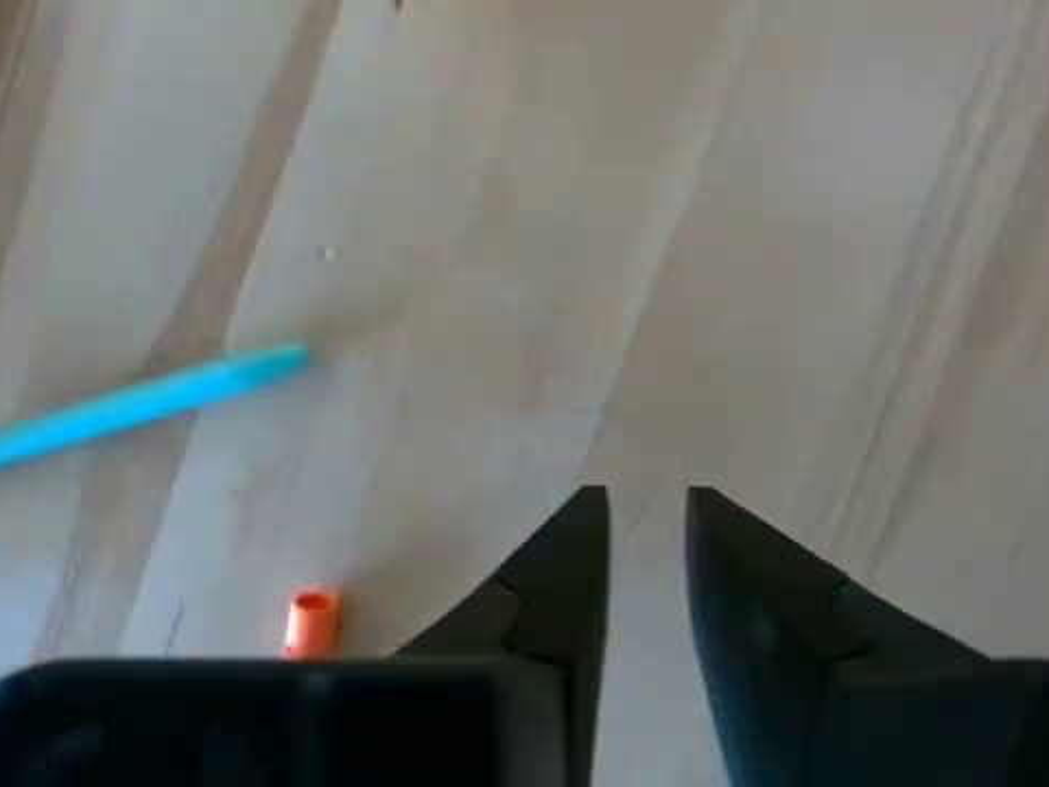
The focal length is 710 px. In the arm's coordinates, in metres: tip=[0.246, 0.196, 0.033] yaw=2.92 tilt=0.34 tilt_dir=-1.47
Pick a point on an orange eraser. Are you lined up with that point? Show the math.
Orange eraser: pixel (311, 624)
Spot straight below the gripper: (663, 480)
Offset right in the picture ≈ -0.079 m
Offset up in the picture ≈ -0.032 m
Picture right, in the arm's axes = (cos(yaw), sin(yaw)) = (cos(2.92), sin(2.92)) = (-0.976, 0.220)
Picture up, in the arm's axes = (-sin(yaw), cos(yaw)) = (-0.220, -0.976)
Move = offset right × picture right + offset up × picture up = -0.079 × (-0.976, 0.220) + (-0.032) × (-0.220, -0.976) = (0.084, 0.014) m
Target = tip + move = (0.246, 0.196) + (0.084, 0.014) = (0.330, 0.210) m
Length of the move = √(0.084² + 0.014²) = 0.085 m
Lined up (within 0.02 m)? 0.085 ≥ 0.02, so no
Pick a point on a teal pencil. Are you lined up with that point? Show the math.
Teal pencil: pixel (108, 416)
Spot straight below the gripper: (663, 480)
Offset right in the picture ≈ -0.126 m
Offset up in the picture ≈ 0.015 m
Picture right, in the arm's axes = (cos(yaw), sin(yaw)) = (cos(2.92), sin(2.92)) = (-0.976, 0.220)
Picture up, in the arm's axes = (-sin(yaw), cos(yaw)) = (-0.220, -0.976)
Move = offset right × picture right + offset up × picture up = -0.126 × (-0.976, 0.220) + 0.015 × (-0.220, -0.976) = (0.120, -0.042) m
Target = tip + move = (0.246, 0.196) + (0.120, -0.042) = (0.366, 0.154) m
Length of the move = √(0.120² + (-0.042)²) = 0.127 m
Lined up (within 0.02 m)? 0.127 ≥ 0.02, so no
